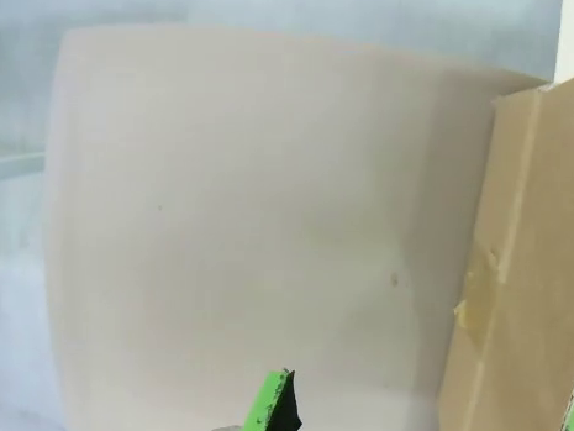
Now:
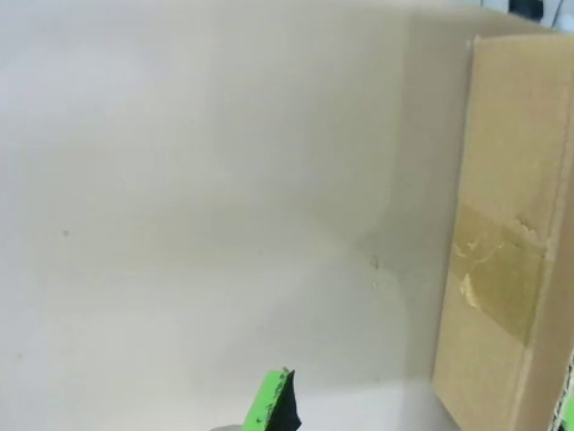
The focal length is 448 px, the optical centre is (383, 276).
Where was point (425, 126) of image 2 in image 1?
[448, 168]
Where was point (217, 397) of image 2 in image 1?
[249, 364]
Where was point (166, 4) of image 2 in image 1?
[253, 52]
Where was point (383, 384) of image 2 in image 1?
[391, 391]
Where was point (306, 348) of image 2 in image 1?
[328, 341]
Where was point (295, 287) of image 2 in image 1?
[325, 285]
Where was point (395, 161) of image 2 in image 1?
[420, 194]
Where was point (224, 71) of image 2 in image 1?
[290, 107]
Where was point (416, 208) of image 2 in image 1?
[435, 237]
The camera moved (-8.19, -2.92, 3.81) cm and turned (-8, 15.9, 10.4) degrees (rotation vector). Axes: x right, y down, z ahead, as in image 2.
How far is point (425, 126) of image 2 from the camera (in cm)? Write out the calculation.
Match in image 1: (448, 168)
Lens distortion: too large to triangulate
Estimated depth: about 25.9 cm
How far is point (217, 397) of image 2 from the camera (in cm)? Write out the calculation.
Match in image 1: (249, 364)
Lens distortion: too large to triangulate
Estimated depth: about 28.4 cm
